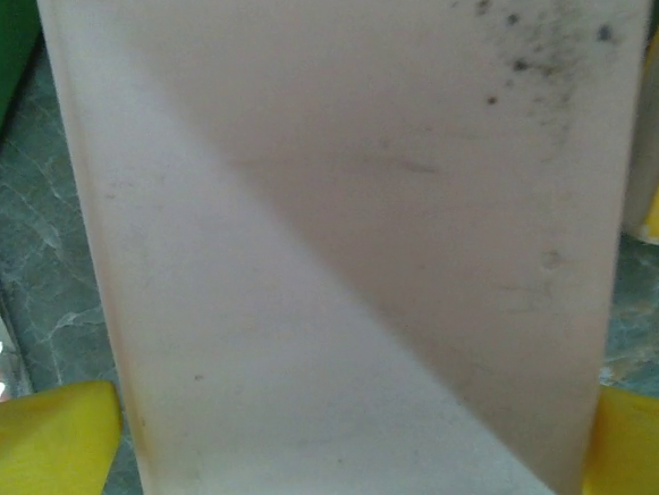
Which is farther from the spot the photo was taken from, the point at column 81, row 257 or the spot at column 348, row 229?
The point at column 81, row 257.
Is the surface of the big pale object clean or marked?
Marked with dark spots
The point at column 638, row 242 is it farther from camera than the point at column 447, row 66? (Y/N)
Y.
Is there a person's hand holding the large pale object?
No, there is no hand in view.
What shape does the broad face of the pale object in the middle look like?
It looks roughly rectangular, with straight sides.
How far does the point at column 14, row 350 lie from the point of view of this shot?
12.1 cm.
